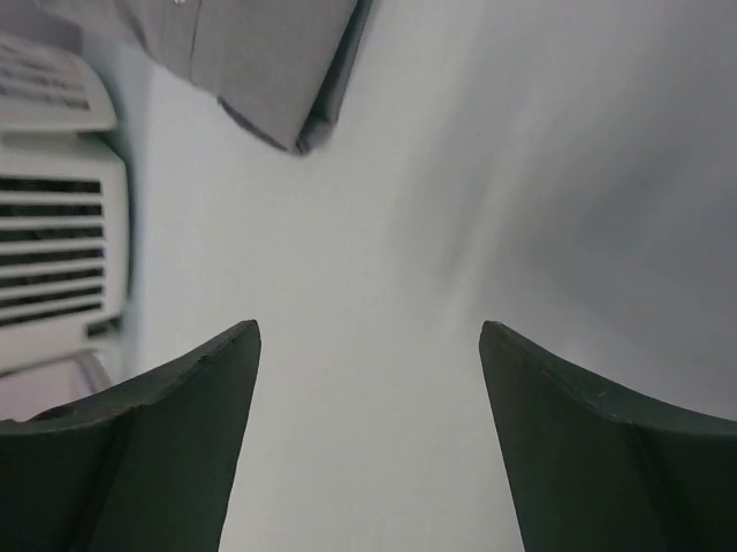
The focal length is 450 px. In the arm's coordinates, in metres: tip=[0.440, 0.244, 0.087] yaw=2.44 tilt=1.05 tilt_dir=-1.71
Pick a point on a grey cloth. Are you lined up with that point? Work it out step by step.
Grey cloth: pixel (274, 58)
Going straight down, the gripper lands at: (477, 303)
Offset right in the image ≈ -0.124 m
Offset up in the image ≈ 0.135 m
Image right, in the arm's axes = (cos(yaw), sin(yaw)) = (cos(2.44), sin(2.44)) = (-0.764, 0.645)
Image up, in the arm's axes = (-sin(yaw), cos(yaw)) = (-0.645, -0.764)
Move = offset right × image right + offset up × image up = -0.124 × (-0.764, 0.645) + 0.135 × (-0.645, -0.764) = (0.008, -0.183) m
Goal = tip + move = (0.440, 0.244) + (0.008, -0.183) = (0.448, 0.061) m
Length of the move = √(0.008² + (-0.183)²) = 0.183 m
Lined up (within 0.02 m)? 0.183 ≥ 0.02, so no
